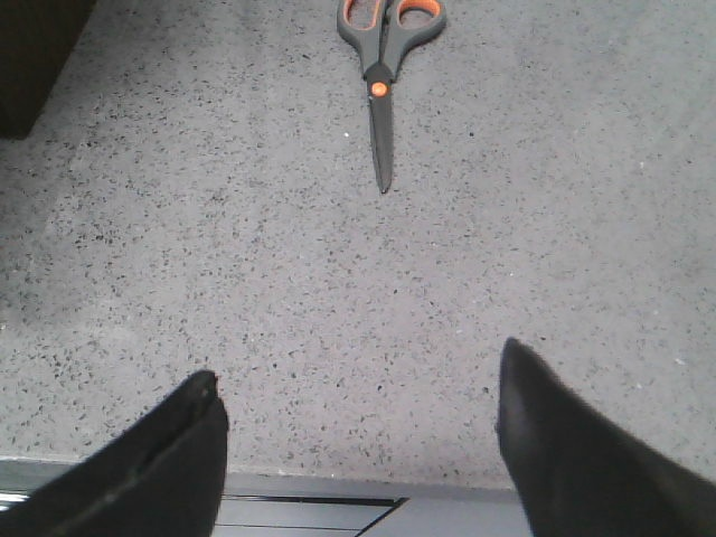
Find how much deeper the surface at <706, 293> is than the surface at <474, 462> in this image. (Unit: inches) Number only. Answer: 2.5
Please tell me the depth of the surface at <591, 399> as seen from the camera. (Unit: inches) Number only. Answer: 10.9
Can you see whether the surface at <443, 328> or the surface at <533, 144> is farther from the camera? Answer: surface at <533, 144>
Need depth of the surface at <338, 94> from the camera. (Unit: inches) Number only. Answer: 14.5
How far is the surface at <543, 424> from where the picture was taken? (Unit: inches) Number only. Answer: 3.7
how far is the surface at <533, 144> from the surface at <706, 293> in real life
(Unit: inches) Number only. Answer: 5.3
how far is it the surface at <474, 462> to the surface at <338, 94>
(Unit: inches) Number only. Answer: 9.5
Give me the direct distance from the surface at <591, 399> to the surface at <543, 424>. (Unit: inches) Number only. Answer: 8.1
